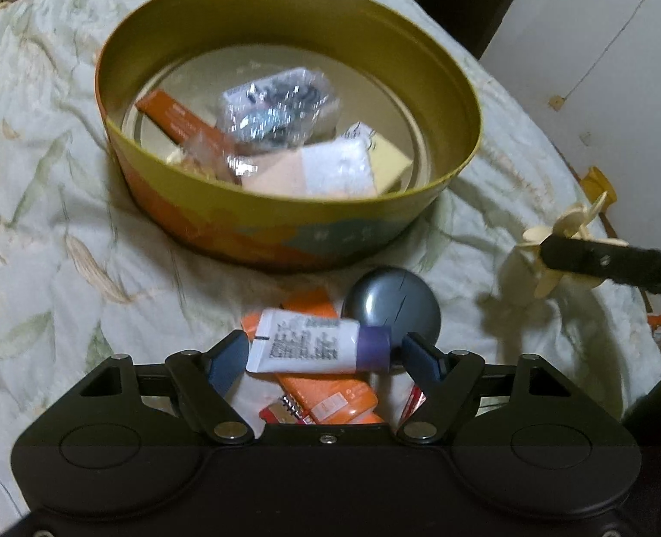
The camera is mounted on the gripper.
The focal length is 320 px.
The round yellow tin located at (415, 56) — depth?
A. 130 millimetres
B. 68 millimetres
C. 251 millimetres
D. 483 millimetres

C.

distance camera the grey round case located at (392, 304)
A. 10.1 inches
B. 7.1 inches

B.

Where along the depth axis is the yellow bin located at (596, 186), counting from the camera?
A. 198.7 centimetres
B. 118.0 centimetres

B.

